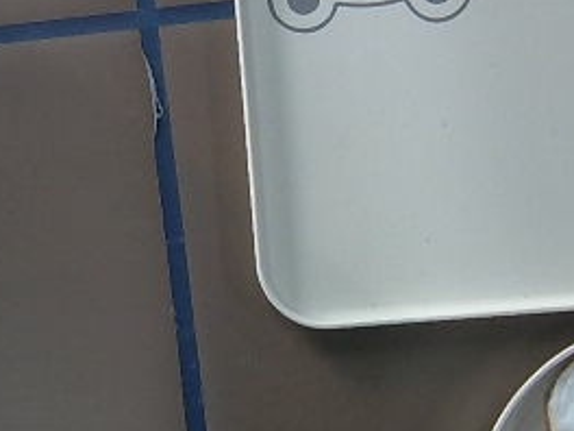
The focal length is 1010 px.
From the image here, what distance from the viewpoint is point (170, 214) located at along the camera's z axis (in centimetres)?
51.1

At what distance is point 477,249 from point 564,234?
0.04 meters

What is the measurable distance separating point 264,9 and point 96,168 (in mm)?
120

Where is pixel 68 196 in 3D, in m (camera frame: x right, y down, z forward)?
(-0.112, -0.010, 0.509)

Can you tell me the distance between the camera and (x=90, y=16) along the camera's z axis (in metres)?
0.53

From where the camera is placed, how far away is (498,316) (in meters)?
0.52

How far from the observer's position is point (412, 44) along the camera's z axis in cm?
53.7

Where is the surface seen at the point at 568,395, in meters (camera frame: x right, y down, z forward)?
(0.133, 0.085, 0.487)

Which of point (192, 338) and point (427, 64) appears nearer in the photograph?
point (192, 338)

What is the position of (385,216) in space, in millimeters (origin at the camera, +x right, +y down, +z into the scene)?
(50, 1, 520)

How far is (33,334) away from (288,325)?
0.422 feet

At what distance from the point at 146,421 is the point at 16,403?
6.6 cm

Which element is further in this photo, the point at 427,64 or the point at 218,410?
the point at 427,64

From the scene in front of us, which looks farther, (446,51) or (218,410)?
(446,51)

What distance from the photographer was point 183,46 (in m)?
0.53

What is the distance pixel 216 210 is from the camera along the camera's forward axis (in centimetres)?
51.4

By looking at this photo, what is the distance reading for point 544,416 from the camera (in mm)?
491

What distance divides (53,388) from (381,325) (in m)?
0.17

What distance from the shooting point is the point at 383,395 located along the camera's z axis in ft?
1.66

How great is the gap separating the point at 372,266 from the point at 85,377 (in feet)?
0.51

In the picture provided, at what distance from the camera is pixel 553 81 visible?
53.9 cm
